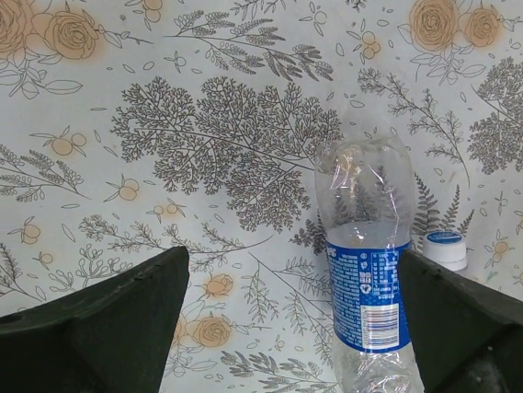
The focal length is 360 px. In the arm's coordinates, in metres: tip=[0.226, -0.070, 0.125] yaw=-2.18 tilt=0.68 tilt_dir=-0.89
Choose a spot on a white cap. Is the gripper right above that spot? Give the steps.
White cap: pixel (444, 247)
Spot straight below the gripper: (257, 201)
Offset right in the image ≈ 0.127 m
Offset up in the image ≈ -0.028 m
Image right, in the arm's axes = (cos(yaw), sin(yaw)) = (cos(-2.18), sin(-2.18)) = (-0.572, -0.820)
Image up, in the arm's axes = (-sin(yaw), cos(yaw)) = (0.820, -0.572)
Move = offset right * image right + offset up * image up = 0.127 * (-0.572, -0.820) + (-0.028) * (0.820, -0.572) = (-0.096, -0.088) m
New position = tip + move = (0.226, -0.070) + (-0.096, -0.088) = (0.130, -0.158) m
Length of the move = sqrt((-0.096)^2 + (-0.088)^2) = 0.130 m
Lined up (within 0.02 m)? 0.130 >= 0.02, so no
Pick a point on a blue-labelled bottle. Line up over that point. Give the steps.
Blue-labelled bottle: pixel (364, 179)
Spot straight below the gripper: (257, 201)
Offset right in the image ≈ 0.080 m
Offset up in the image ≈ 0.016 m
Image right, in the arm's axes = (cos(yaw), sin(yaw)) = (cos(-2.18), sin(-2.18)) = (-0.572, -0.820)
Image up, in the arm's axes = (-sin(yaw), cos(yaw)) = (0.820, -0.572)
Move = offset right * image right + offset up * image up = 0.080 * (-0.572, -0.820) + 0.016 * (0.820, -0.572) = (-0.033, -0.075) m
New position = tip + move = (0.226, -0.070) + (-0.033, -0.075) = (0.193, -0.145) m
Length of the move = sqrt((-0.033)^2 + (-0.075)^2) = 0.082 m
Lined up already (within 0.02 m)? 0.082 >= 0.02, so no
